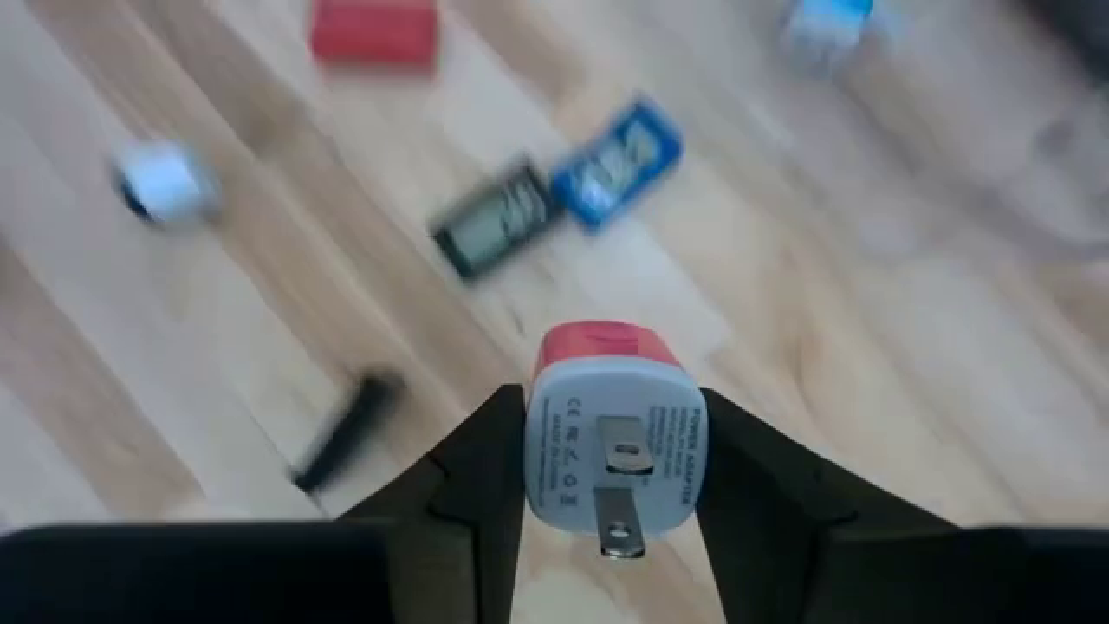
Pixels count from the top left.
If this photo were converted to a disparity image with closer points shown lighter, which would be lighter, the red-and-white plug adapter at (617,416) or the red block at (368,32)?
the red-and-white plug adapter
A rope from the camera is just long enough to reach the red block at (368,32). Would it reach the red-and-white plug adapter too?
yes
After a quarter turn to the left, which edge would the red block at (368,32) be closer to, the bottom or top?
bottom
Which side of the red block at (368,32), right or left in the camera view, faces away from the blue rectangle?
left
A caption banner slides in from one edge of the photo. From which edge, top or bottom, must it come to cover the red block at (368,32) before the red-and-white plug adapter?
top
